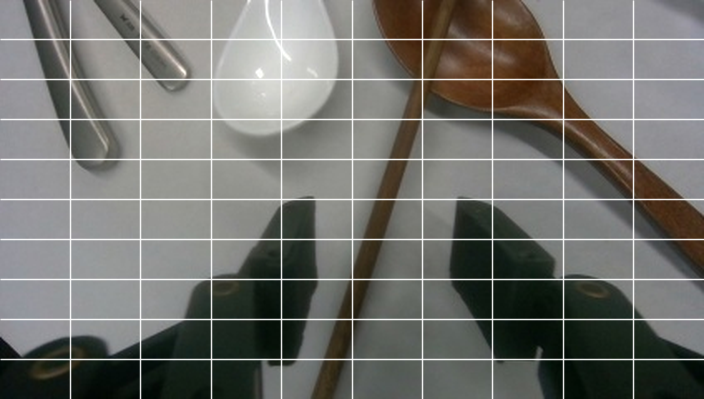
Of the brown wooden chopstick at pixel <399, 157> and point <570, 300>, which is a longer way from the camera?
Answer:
the brown wooden chopstick at pixel <399, 157>
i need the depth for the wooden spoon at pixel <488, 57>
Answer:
0.115 m
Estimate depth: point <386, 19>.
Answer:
0.118 m
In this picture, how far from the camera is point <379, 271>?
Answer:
0.126 m
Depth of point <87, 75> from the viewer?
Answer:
0.147 m
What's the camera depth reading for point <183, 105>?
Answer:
0.140 m
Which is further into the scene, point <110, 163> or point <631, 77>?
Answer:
point <110, 163>
